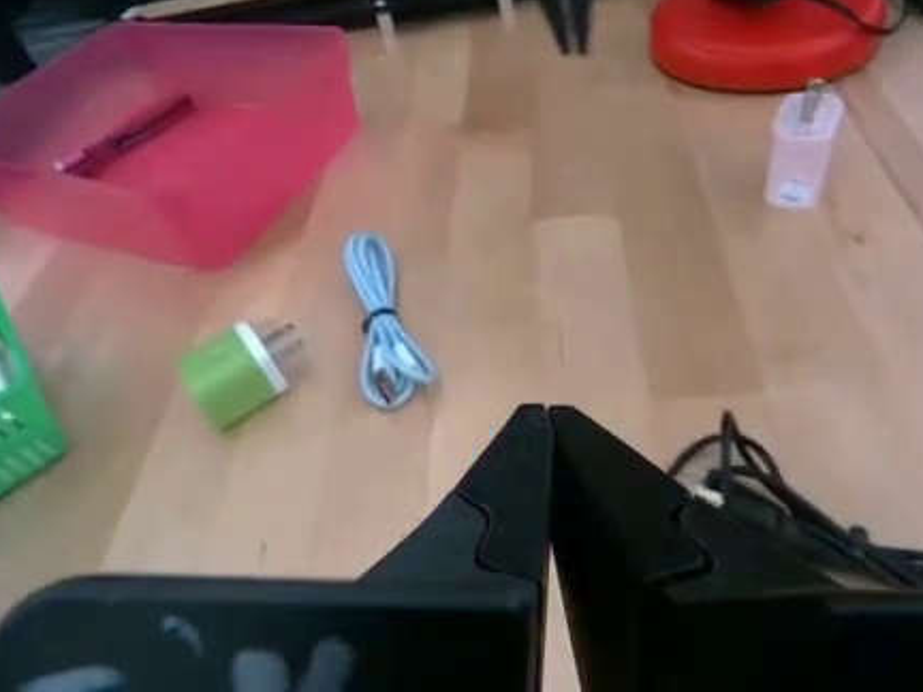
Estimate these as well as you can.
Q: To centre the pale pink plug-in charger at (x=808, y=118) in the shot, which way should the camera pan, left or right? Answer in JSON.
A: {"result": "right"}
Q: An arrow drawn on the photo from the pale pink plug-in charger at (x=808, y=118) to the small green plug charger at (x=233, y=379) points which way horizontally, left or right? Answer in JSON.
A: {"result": "left"}
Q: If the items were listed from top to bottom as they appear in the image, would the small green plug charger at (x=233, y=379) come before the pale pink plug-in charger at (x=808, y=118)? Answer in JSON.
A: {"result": "no"}
